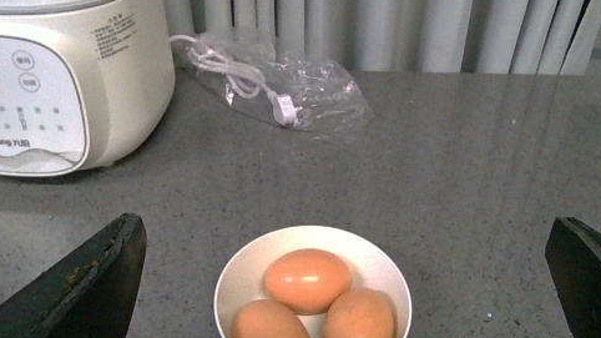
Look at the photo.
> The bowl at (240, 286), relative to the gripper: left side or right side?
left
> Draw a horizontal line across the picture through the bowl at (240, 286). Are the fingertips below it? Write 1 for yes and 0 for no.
0
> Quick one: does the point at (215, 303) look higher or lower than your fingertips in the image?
lower
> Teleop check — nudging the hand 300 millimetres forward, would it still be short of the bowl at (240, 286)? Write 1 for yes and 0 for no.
0
